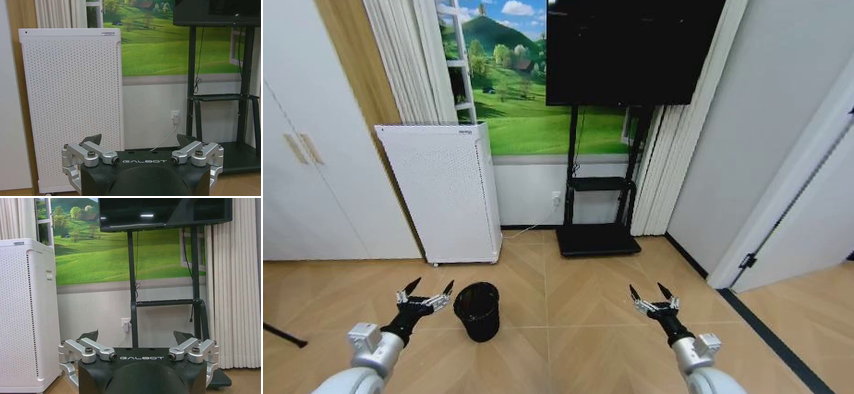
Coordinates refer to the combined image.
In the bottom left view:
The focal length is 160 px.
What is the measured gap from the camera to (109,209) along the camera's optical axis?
118.1 cm

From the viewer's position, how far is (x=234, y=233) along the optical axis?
47.65 inches

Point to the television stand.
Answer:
[134, 300]

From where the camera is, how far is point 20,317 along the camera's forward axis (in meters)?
1.030

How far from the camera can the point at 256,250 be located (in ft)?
3.946

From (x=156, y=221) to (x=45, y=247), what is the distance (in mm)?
839

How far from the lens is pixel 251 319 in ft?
4.029

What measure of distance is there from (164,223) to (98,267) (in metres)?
0.684

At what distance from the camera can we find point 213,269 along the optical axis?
1.256m

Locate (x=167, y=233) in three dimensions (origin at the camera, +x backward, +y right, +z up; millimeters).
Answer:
(-1402, 347, 560)

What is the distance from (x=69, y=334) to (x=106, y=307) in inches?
18.08

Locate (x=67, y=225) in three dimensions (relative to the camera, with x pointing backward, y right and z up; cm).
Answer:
(-149.4, -57.1, 67.2)

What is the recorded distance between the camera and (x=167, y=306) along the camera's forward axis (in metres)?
1.447

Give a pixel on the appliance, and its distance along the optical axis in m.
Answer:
(24, 316), 1.027 m

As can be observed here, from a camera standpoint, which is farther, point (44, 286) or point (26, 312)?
point (44, 286)

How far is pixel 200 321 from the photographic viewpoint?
1.318 metres

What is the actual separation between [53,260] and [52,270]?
9.0 centimetres

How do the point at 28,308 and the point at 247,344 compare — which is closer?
the point at 28,308

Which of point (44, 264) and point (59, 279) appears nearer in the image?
point (44, 264)
